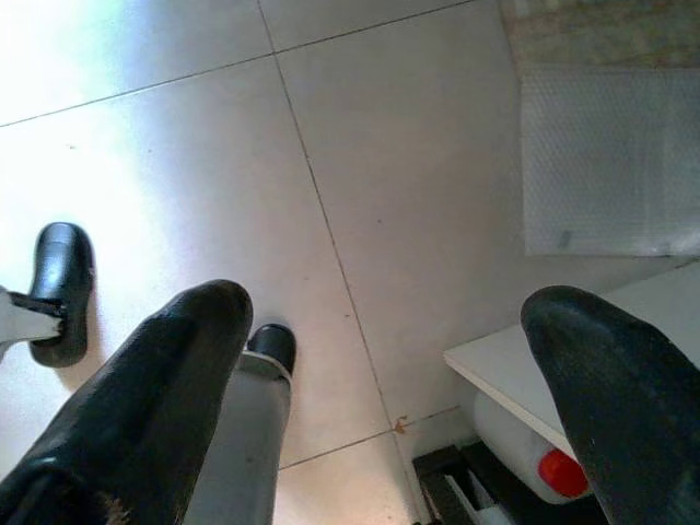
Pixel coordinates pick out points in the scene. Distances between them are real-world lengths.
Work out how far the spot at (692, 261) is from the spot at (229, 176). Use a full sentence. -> The vector from the spot at (692, 261) to the spot at (229, 176) has a length of 68.8 centimeters.
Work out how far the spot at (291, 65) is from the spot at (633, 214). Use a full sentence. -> The vector from the spot at (291, 65) to the spot at (633, 214) has a length of 54.6 centimeters.
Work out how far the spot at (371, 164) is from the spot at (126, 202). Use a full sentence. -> The vector from the spot at (371, 164) to the spot at (126, 202) has a length of 33.7 centimeters.
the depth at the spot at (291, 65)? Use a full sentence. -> From the viewpoint of this photo, the spot at (291, 65) is 60.1 centimeters away.
